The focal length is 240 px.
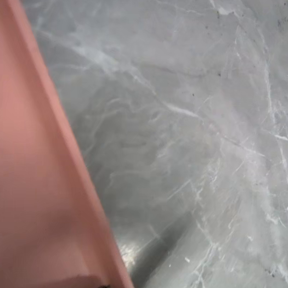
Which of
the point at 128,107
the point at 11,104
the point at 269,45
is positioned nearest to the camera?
the point at 11,104

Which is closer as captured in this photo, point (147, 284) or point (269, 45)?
point (147, 284)

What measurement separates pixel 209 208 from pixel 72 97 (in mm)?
88

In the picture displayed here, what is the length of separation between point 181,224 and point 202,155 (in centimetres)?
3.9

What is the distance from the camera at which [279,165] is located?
0.171 m

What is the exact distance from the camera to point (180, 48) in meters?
0.133

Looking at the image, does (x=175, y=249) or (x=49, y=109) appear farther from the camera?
(x=175, y=249)

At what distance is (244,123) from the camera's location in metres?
0.154

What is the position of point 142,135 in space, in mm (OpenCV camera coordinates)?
(0, -3, 117)

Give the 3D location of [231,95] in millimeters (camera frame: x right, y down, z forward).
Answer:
(58, -30, 151)

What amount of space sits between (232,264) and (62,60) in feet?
0.448

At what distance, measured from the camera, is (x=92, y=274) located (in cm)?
9.8

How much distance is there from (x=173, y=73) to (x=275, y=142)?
4.02 inches

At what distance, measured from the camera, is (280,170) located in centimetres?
17.1

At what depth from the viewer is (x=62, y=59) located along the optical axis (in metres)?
0.104

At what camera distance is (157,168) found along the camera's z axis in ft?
0.390

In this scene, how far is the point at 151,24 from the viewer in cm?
12.6

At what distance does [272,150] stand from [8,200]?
0.533ft

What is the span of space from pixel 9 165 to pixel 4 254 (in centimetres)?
2.7

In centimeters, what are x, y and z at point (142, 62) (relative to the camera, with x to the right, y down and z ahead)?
(0.1, -3.6, 12.1)

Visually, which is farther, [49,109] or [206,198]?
[206,198]

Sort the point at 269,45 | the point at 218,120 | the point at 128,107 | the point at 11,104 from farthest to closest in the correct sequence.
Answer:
the point at 269,45 → the point at 218,120 → the point at 128,107 → the point at 11,104

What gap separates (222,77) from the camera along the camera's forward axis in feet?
0.485
